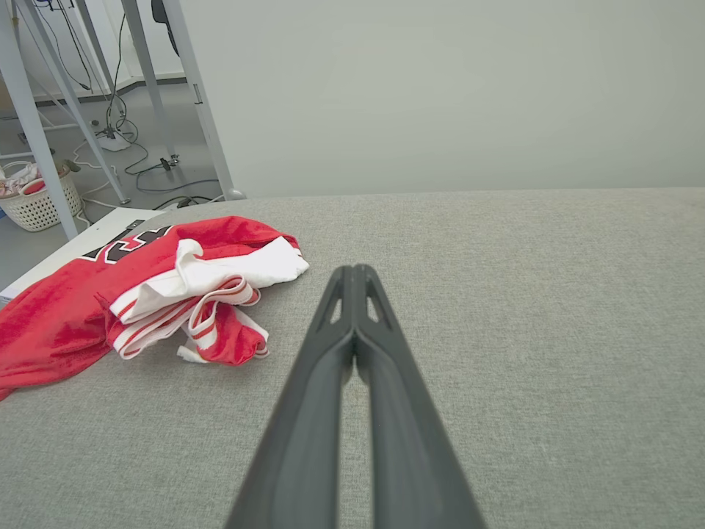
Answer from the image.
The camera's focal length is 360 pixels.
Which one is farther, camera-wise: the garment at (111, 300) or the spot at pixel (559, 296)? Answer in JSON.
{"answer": "spot at pixel (559, 296)"}
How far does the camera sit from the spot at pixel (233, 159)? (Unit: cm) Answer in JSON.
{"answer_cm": 69.5}
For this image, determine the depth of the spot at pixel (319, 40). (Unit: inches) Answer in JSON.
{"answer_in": 21.3}
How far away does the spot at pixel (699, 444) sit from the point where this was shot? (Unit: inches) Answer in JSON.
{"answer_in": 7.9}
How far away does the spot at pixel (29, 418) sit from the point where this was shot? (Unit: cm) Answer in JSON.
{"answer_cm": 24.3}
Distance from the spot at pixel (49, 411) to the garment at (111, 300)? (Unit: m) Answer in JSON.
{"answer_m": 0.102}
